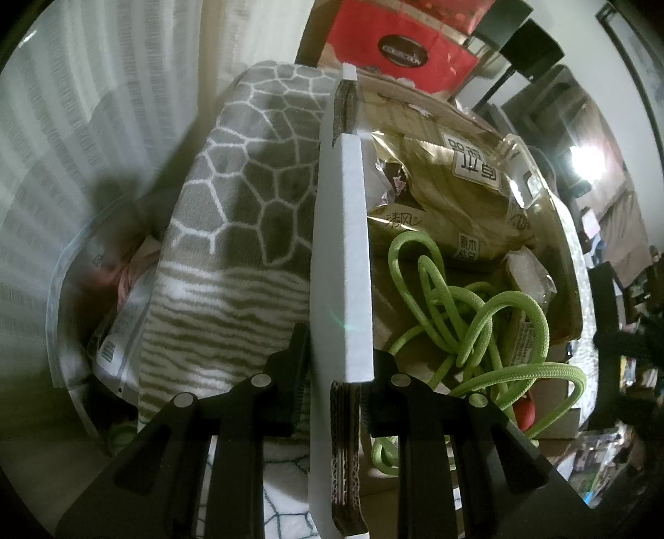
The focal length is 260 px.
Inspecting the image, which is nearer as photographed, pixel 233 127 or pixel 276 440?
pixel 276 440

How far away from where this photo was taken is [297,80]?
195 mm

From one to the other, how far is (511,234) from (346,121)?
0.378 feet

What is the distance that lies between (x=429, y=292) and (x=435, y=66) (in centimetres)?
57.1

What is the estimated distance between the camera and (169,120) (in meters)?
0.24

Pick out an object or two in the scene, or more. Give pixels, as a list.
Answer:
- clear bin (66,290)
- green rope (465,307)

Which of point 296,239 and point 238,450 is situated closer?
point 238,450

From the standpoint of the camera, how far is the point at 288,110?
0.18 metres

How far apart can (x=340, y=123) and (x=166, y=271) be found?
0.12 meters

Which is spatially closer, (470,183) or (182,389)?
(182,389)

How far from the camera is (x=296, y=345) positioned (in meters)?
0.10

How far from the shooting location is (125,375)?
26.4cm

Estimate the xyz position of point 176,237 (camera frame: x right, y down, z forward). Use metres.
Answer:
(-0.085, -0.016, 0.123)

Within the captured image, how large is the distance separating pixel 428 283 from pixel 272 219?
3.60 inches

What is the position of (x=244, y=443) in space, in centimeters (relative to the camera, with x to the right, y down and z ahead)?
(-2.2, 4.4, 5.1)

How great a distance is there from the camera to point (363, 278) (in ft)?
0.24

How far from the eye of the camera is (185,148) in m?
0.30

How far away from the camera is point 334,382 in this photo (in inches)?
2.82
